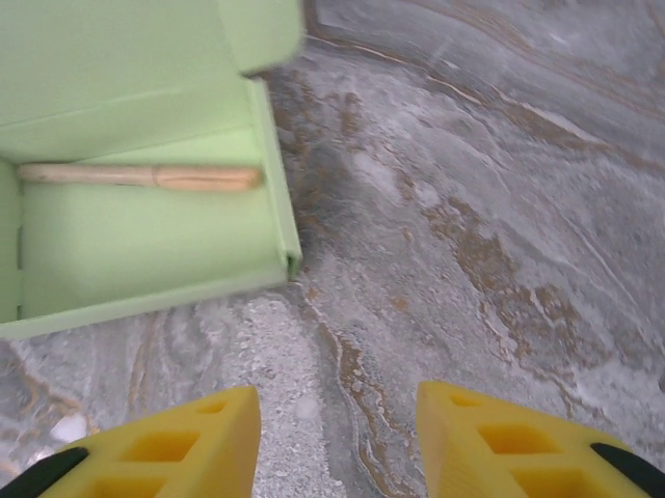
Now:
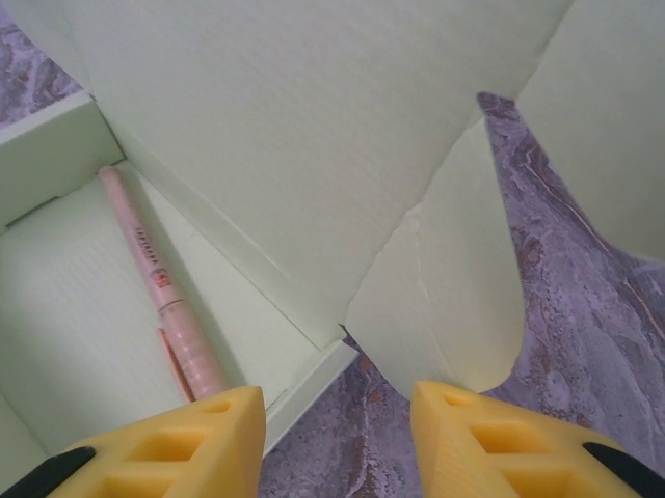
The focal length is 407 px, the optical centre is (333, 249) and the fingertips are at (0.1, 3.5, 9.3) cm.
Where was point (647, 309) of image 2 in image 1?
[454, 87]
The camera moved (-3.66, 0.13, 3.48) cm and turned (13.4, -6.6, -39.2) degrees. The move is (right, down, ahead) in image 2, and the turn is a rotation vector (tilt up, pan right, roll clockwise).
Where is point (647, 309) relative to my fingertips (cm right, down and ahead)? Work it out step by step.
In image 1: (454, 87)
Lens distortion: small
With the camera's turn undone = (454, 87) rotated by (-13.4, 6.6, 39.2) degrees = (545, 305)
Shift in x = 545 - 647 = -102 px
Pixels from centre = 545 - 333 = 212 px
Depth = (focal length * move right - pixels from centre * move ahead) / shift = (407 * (-3.66) - 212 * 3.48) / (-102) = (-1489.62 - 737.76) / (-102) = -2227.38 / (-102) = 21.8 cm
Right of the camera ~ 17.0 cm
Down from the camera ~ 3.3 cm
Offset = (right, down, depth) - fingertips = (17.0, 3.3, 21.8) - (0.1, 3.5, 9.3) = (16.9, -0.2, 12.5) cm
Would the fingertips close on that exact spot? no
